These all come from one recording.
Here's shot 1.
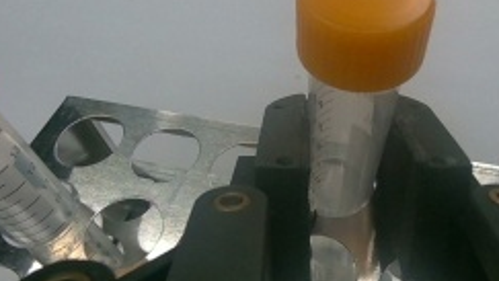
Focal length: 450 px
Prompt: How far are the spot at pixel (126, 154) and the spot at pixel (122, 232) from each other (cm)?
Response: 2.9 centimeters

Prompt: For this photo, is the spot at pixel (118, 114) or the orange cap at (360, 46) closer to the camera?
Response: the orange cap at (360, 46)

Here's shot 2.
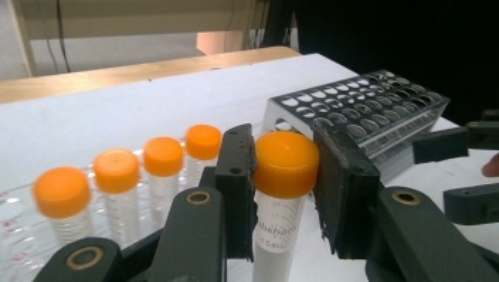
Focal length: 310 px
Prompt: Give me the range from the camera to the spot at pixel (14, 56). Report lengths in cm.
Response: 192.2 centimeters

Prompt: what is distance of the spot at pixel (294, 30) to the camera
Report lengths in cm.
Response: 162.3 centimeters

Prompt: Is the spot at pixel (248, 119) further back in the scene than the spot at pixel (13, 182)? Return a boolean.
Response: true

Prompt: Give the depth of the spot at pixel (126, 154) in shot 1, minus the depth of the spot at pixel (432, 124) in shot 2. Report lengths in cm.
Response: -28.9 centimeters

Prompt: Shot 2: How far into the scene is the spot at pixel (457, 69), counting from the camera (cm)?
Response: 101.2 centimeters

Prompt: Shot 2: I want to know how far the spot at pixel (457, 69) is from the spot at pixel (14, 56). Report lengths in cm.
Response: 235.6 centimeters

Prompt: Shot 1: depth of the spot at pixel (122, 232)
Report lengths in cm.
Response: 10.4 centimeters

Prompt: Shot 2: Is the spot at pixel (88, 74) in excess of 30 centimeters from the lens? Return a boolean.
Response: true

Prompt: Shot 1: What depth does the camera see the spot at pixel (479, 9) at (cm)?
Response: 25.1 centimeters

